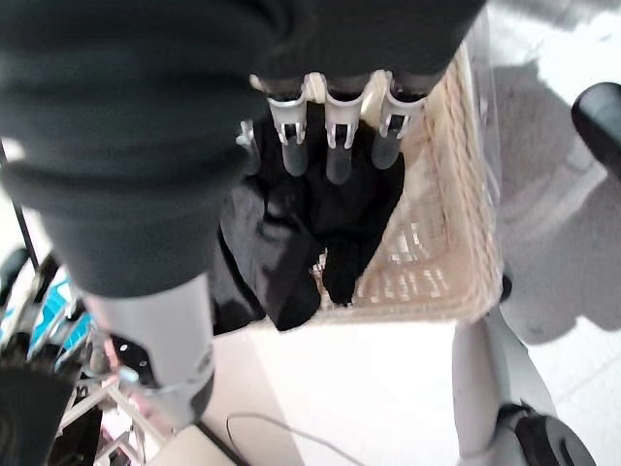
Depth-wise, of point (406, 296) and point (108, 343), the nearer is point (108, 343).
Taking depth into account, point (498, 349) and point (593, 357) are 31 cm apart.
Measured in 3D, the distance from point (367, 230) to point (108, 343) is 23 cm.
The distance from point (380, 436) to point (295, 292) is 69 cm.
